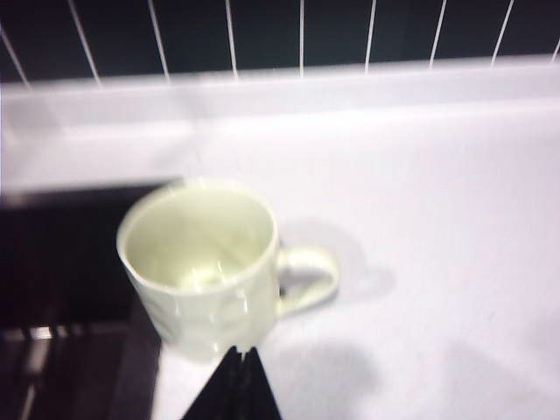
distance from camera to the untouched mug at (203, 263) (m):
0.301
measured depth of the counter at (437, 220) (m):
0.357
point (118, 342) distance to camera (m):
0.282
point (17, 122) camera distance (m):
0.469
camera range to point (80, 319) (m):
0.300
greater camera distance (point (388, 170), point (177, 372)):
point (388, 170)
camera depth of point (88, 249) (m):
0.403
depth at point (45, 63) (m):
0.437
